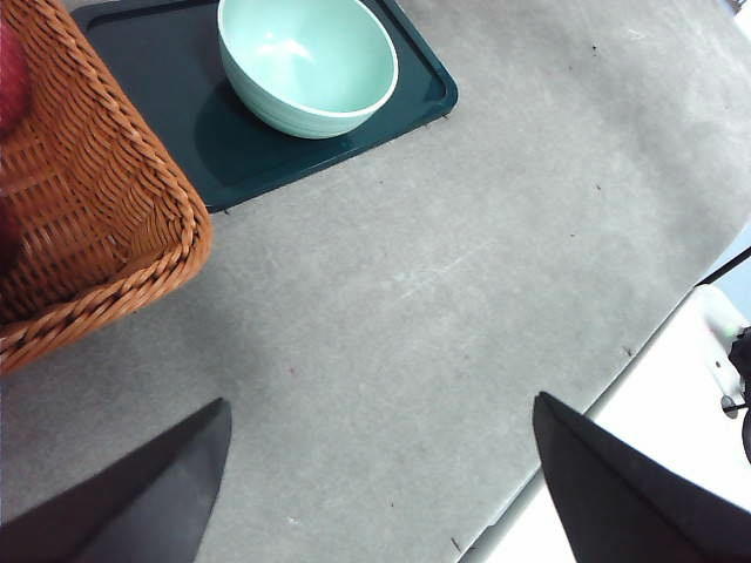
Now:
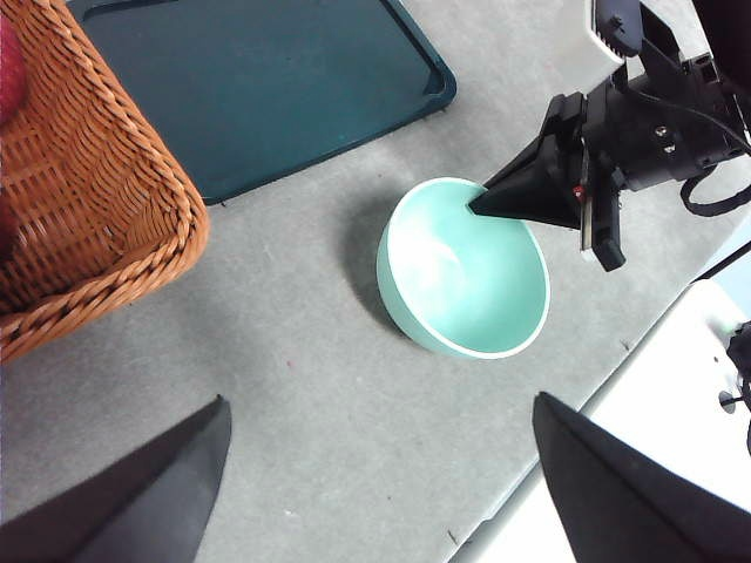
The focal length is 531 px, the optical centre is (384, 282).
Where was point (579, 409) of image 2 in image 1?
[580, 413]
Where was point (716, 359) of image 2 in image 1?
[718, 364]
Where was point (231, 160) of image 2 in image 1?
[234, 167]
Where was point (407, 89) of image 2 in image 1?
[409, 97]
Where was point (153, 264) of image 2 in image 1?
[157, 272]
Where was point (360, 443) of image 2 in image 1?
[363, 451]
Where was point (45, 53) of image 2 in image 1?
[49, 63]
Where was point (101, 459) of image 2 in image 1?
[105, 467]
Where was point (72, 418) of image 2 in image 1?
[76, 426]
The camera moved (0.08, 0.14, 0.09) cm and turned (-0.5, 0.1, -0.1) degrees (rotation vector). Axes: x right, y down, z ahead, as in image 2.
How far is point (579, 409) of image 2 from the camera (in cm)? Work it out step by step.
Match in image 1: (580, 413)
Lens distortion: small
With the camera's turn undone = (580, 413) rotated by (0.5, -0.1, 0.1) degrees = (578, 408)
Parallax in x = 578 - 579 = -1 px, too small to triangulate
Depth by eye ≈ 39.4 cm
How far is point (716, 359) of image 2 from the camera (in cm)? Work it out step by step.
Match in image 1: (718, 364)
Lens distortion: small
With the camera's turn undone = (718, 364) rotated by (0.5, -0.1, 0.1) degrees = (716, 360)
Parallax in y = 360 - 359 = 1 px, too small to triangulate
Depth by eye ≈ 47.3 cm
